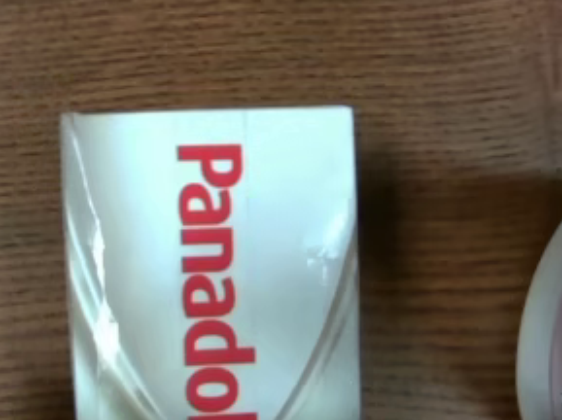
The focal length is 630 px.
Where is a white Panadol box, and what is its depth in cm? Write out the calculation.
Location: (209, 191)
Opposite edges: (73, 355), (359, 346)
Size in the image = √((359 − 73)² + (355 − 346)²) = 286 px
True size ≈ 4.9 cm
Distance from the camera = focal length × true size ÷ size in the image = 630 × 4.9 ÷ 286 = 10.8 cm
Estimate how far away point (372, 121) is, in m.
0.137
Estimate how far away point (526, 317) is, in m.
0.129
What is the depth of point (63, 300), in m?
0.132
